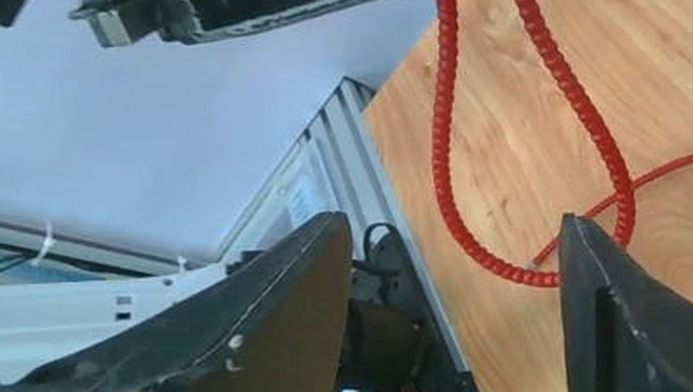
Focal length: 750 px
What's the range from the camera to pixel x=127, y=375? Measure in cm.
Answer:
Depth: 7.6 cm.
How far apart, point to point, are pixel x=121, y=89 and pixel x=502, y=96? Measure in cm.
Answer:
Best guess: 36.4 cm.
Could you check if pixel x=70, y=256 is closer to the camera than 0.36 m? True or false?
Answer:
False.
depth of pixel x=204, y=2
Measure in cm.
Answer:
It's about 18.5 cm away.
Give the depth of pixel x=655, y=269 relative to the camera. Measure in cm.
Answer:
That's 41.7 cm.
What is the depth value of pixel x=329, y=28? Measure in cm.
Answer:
73.2 cm, roughly.
